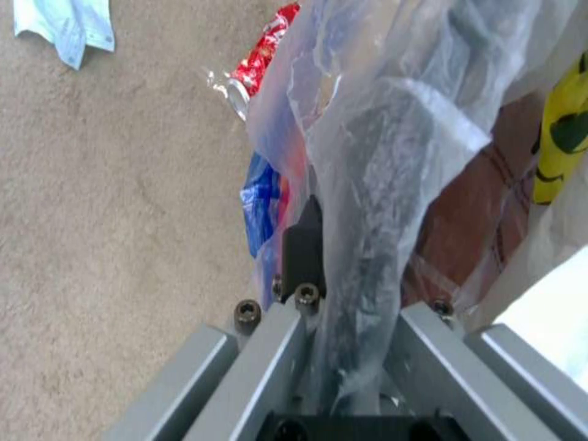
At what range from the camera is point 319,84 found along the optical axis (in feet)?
0.352

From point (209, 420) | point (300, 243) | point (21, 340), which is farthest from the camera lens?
point (21, 340)

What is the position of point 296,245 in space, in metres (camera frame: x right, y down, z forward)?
(0.001, 0.007, 0.113)

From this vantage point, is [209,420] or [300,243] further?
[300,243]

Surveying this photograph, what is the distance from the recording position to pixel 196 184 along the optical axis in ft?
1.301

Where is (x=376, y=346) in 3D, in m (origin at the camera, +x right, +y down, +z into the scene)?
(0.023, 0.027, 0.084)

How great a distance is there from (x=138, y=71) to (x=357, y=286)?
1.313 ft

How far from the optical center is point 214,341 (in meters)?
0.080

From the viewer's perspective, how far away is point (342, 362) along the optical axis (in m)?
0.084

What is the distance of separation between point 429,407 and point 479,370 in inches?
0.63

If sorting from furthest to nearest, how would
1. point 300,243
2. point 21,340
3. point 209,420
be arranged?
1. point 21,340
2. point 300,243
3. point 209,420

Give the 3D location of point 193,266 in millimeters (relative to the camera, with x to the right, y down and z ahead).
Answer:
(-133, 47, 396)

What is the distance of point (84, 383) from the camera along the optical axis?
0.367 m

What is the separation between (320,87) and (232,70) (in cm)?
33.4

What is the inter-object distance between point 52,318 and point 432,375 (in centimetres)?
44.0

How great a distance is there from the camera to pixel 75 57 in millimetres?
356

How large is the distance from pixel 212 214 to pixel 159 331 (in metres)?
0.132

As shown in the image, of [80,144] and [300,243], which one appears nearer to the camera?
[300,243]

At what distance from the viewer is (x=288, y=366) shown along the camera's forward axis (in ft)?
0.269

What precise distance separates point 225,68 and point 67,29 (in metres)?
0.179

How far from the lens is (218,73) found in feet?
1.318

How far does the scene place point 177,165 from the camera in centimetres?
39.1

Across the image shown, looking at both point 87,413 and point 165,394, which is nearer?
point 165,394
